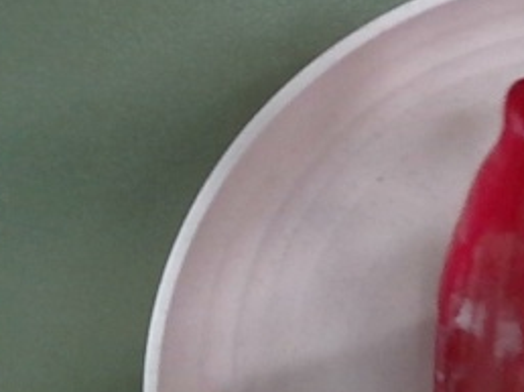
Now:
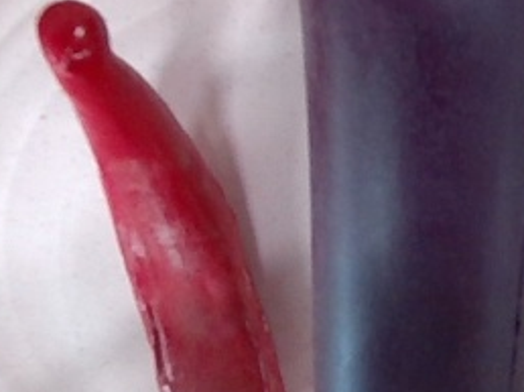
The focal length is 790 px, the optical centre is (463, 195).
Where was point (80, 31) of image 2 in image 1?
out of view
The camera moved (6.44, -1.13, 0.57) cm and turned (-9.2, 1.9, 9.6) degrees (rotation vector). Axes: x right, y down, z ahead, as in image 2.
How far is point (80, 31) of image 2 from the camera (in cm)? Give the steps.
In image 1: out of view, so can't triangulate
Estimated depth ≈ 12.2 cm
